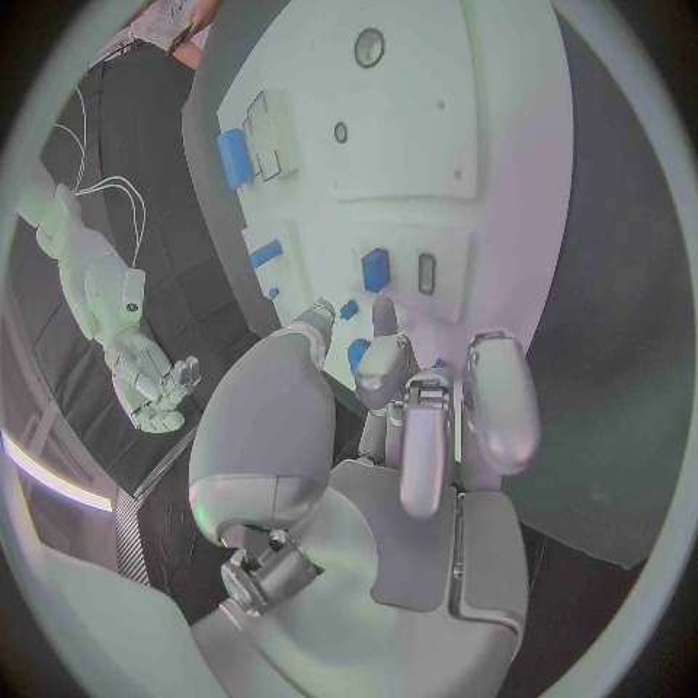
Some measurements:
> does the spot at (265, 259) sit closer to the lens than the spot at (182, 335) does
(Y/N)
Y
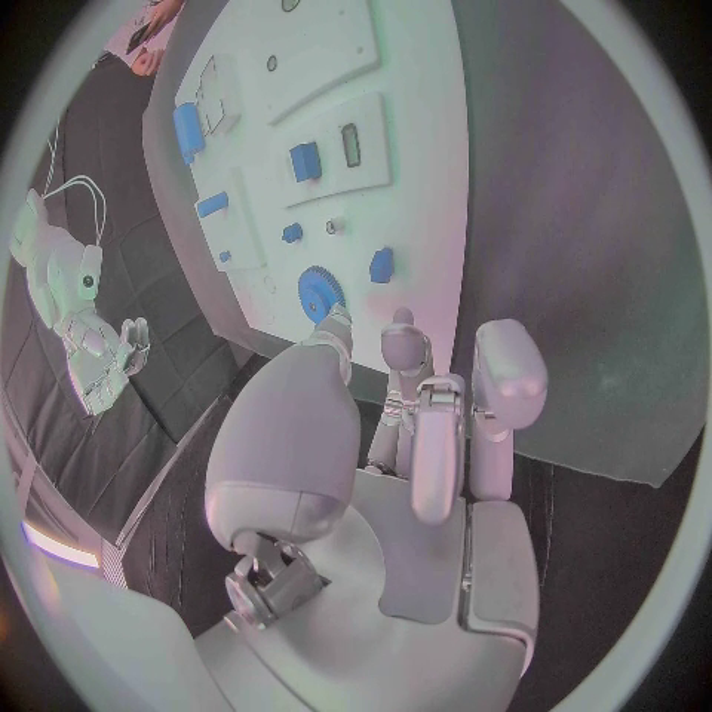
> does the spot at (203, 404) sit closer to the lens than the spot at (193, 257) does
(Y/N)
N
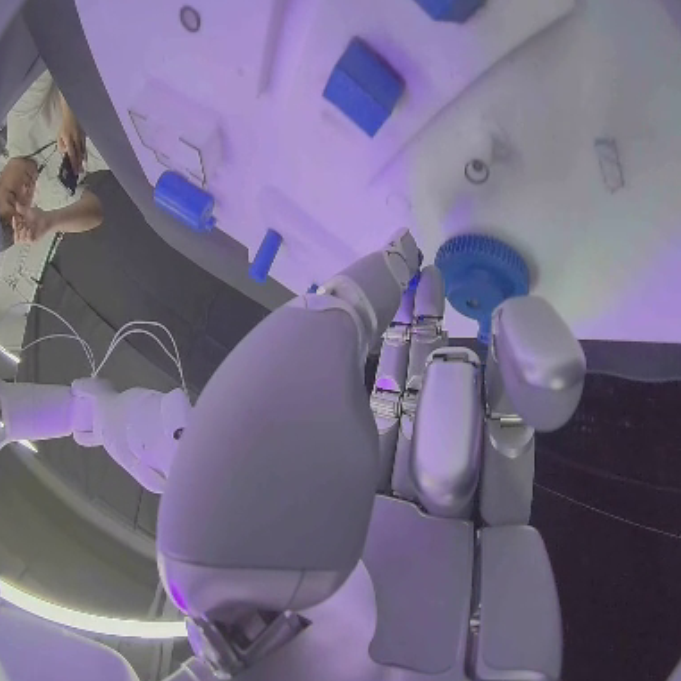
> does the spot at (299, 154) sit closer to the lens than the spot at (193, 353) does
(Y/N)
Y
